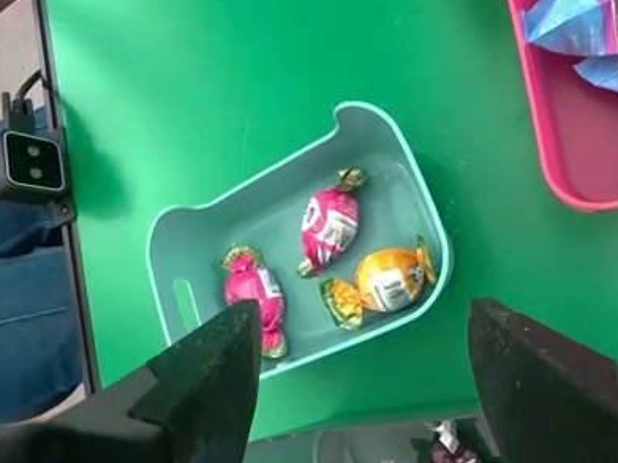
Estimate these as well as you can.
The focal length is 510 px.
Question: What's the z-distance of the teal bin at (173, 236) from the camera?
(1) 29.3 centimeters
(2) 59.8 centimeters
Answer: 1

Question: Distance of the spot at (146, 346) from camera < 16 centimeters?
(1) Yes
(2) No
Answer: 2

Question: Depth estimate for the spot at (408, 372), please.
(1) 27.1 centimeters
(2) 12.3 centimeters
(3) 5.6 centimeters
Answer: 1

